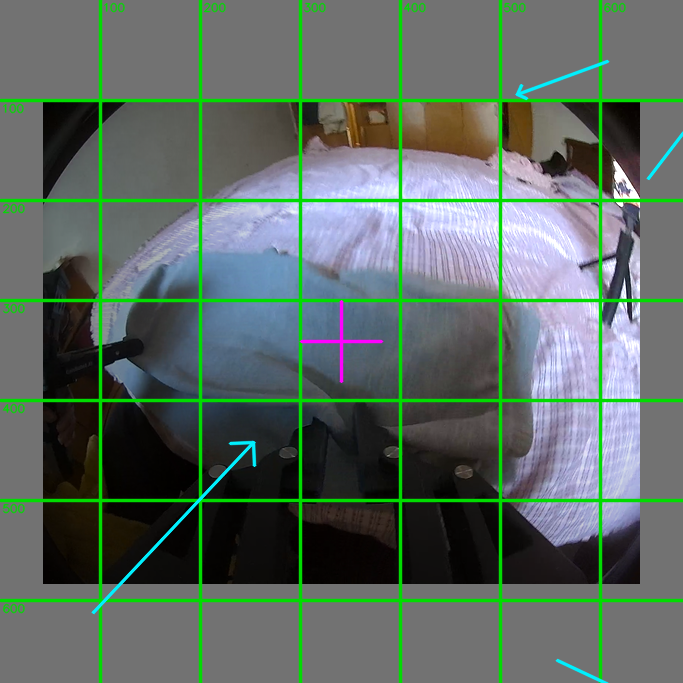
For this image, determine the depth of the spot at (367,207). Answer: 12.2 in
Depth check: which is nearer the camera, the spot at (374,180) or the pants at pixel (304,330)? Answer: the pants at pixel (304,330)
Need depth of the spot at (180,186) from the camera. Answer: 49.1 in
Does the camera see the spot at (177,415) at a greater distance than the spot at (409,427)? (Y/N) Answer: Y
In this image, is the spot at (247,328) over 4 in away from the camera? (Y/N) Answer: Y
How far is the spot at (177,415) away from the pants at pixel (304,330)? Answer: 5.2 in
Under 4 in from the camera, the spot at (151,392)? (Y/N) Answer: N
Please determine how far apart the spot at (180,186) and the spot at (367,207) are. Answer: 83.0 in
